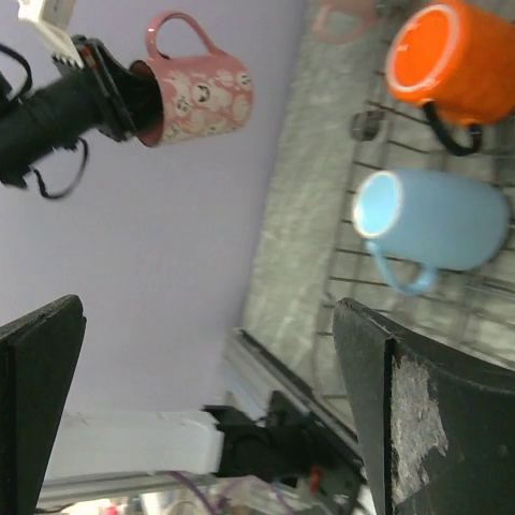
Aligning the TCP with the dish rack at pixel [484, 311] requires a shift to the right.
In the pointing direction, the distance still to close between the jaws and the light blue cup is 15.1 centimetres.
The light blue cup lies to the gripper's right.
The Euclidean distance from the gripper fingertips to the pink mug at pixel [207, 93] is 33.2 centimetres.
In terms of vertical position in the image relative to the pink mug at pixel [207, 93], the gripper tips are further down.
